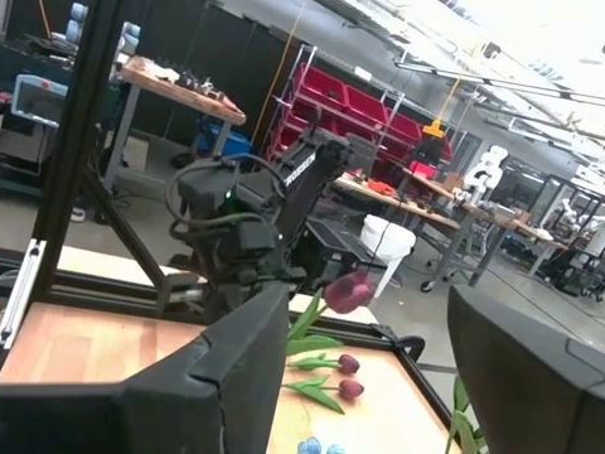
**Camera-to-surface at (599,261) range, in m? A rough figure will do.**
5.2 m

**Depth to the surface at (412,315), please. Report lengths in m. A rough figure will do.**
3.4 m

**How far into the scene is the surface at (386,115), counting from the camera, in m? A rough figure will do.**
4.7 m

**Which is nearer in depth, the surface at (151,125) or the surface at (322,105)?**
the surface at (151,125)

